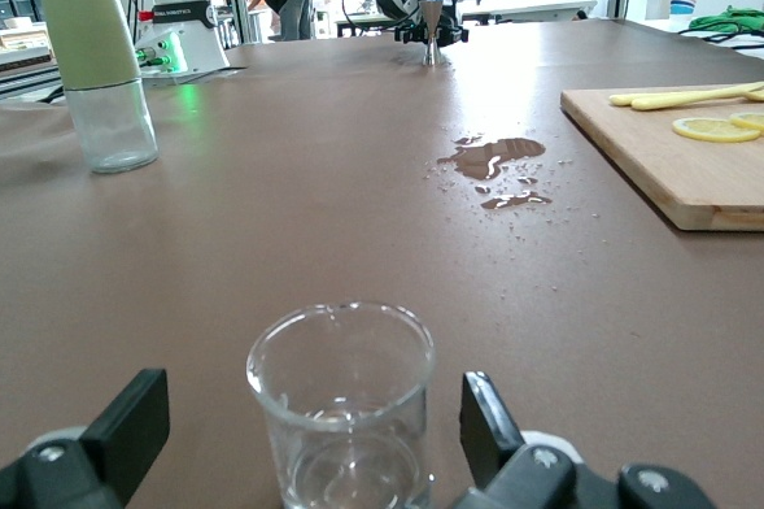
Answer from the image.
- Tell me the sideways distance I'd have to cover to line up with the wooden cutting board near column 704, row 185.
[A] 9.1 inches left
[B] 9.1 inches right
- B
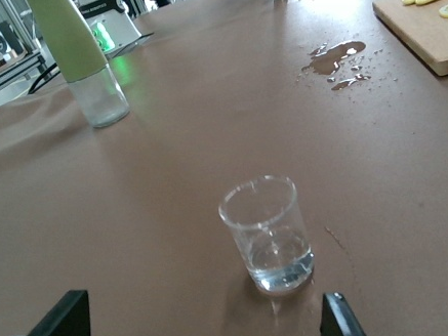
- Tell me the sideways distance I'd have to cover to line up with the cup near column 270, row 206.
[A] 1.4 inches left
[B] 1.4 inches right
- B
